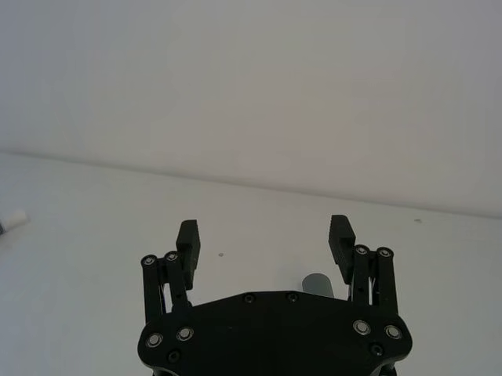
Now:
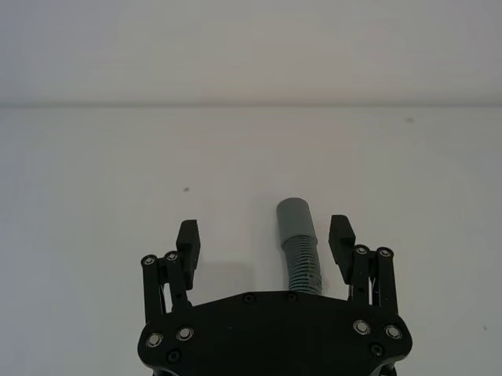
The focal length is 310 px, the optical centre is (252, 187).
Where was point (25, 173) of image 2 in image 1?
[85, 221]
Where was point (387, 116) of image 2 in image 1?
[397, 215]
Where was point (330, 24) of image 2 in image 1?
[354, 138]
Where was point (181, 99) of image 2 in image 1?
[222, 178]
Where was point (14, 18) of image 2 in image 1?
[107, 100]
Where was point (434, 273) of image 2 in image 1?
[438, 360]
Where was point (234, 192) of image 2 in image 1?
[264, 263]
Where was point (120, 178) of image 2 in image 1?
[166, 237]
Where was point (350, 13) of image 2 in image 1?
[371, 132]
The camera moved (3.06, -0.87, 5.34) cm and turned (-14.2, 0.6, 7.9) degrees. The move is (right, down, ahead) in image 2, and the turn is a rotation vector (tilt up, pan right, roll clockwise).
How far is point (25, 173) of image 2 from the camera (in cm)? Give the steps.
Same point in image 1: (85, 221)
Lens distortion: small
Corrected for the turn = (85, 221) rotated by (14.2, -0.6, -7.9) degrees = (83, 167)
Parallax in x = 83 - 25 = 58 px
Pixels from centre = 83 - 252 = -169 px
Depth = (focal length * move right - pixels from centre * move ahead) / parallax = (310 * 3.06 - (-169) * 5.34) / 58 = (948.6 - (-902.46)) / 58 = 1851.06 / 58 = 31.9 cm
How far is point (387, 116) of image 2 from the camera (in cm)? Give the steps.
Same point in image 1: (397, 215)
Lens distortion: small
Corrected for the turn = (397, 215) rotated by (14.2, -0.6, -7.9) degrees = (393, 118)
Parallax in x = 393 - 387 = 6 px, too small to triangulate
Depth ~ 34.5 cm
